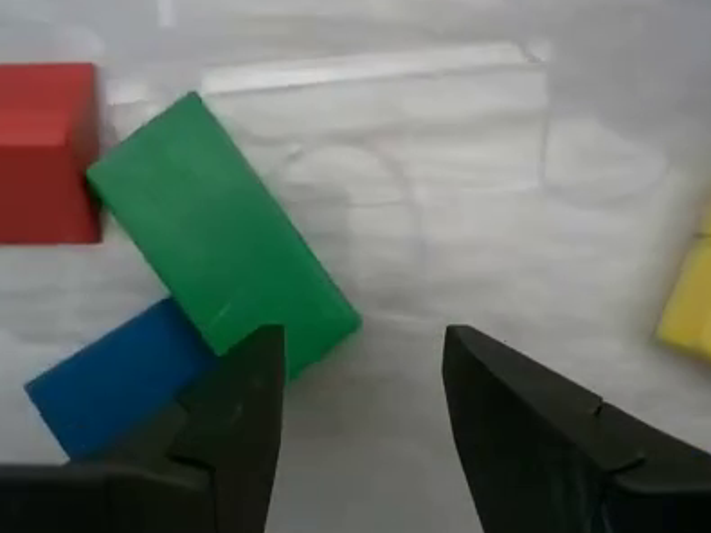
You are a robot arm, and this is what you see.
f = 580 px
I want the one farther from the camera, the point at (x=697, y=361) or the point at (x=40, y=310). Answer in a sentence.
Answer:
Checking the point at (x=697, y=361) against the point at (x=40, y=310), the farther from the camera turns out to be the point at (x=697, y=361).
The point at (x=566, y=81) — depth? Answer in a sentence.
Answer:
The distance between the lens and the point at (x=566, y=81) is 13.9 centimetres.
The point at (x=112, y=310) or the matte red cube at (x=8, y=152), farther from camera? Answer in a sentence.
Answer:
Given the point at (x=112, y=310) and the matte red cube at (x=8, y=152), the farther one from the lens is the point at (x=112, y=310).
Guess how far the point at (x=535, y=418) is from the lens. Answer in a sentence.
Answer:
Measured from the camera, the point at (x=535, y=418) is 7.3 centimetres away.
